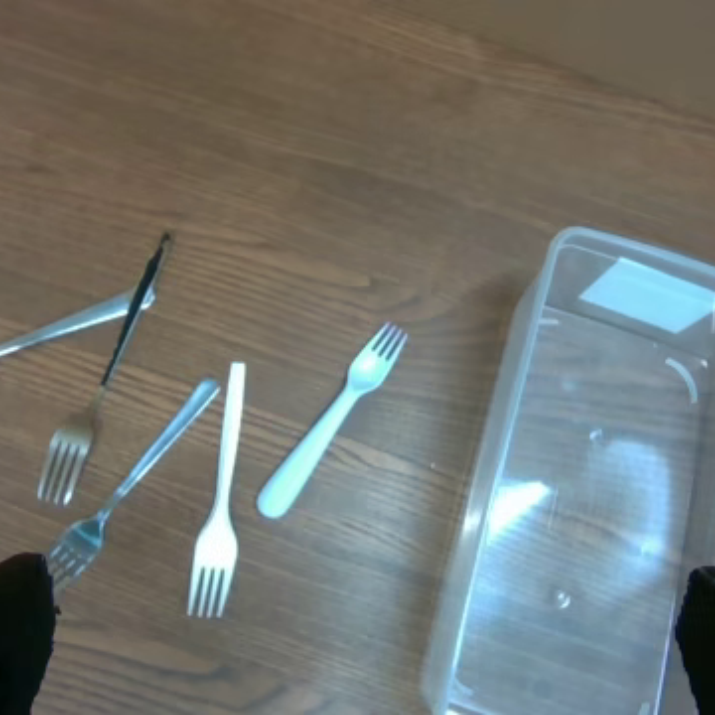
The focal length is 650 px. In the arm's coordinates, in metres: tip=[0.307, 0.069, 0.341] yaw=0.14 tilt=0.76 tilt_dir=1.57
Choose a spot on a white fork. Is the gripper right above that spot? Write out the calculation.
White fork: at (215, 545)
Where the gripper would land: (293, 563)
Offset right in the picture ~ -0.052 m
Offset up in the picture ~ 0.011 m
Picture right, in the arm's axes = (cos(yaw), sin(yaw)) = (cos(0.14), sin(0.14)) = (0.990, 0.140)
Picture up, in the arm's axes = (-sin(yaw), cos(yaw)) = (-0.140, 0.990)
Move = offset right * picture right + offset up * picture up = -0.052 * (0.990, 0.140) + 0.011 * (-0.140, 0.990) = (-0.053, 0.004) m
Target = tip + move = (0.307, 0.069) + (-0.053, 0.004) = (0.254, 0.073) m
Length of the move = sqrt((-0.053)**2 + 0.004**2) = 0.053 m
Lined up (within 0.02 m)? 0.053 >= 0.02, so no
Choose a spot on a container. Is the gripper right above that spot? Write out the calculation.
Container: at (648, 435)
Where the gripper would land: (293, 563)
Offset right in the picture ~ 0.259 m
Offset up in the picture ~ 0.093 m
Picture right, in the arm's axes = (cos(yaw), sin(yaw)) = (cos(0.14), sin(0.14)) = (0.990, 0.140)
Picture up, in the arm's axes = (-sin(yaw), cos(yaw)) = (-0.140, 0.990)
Move = offset right * picture right + offset up * picture up = 0.259 * (0.990, 0.140) + 0.093 * (-0.140, 0.990) = (0.243, 0.128) m
Target = tip + move = (0.307, 0.069) + (0.243, 0.128) = (0.550, 0.197) m
Length of the move = sqrt(0.243**2 + 0.128**2) = 0.275 m
Lined up (within 0.02 m)? 0.275 >= 0.02, so no
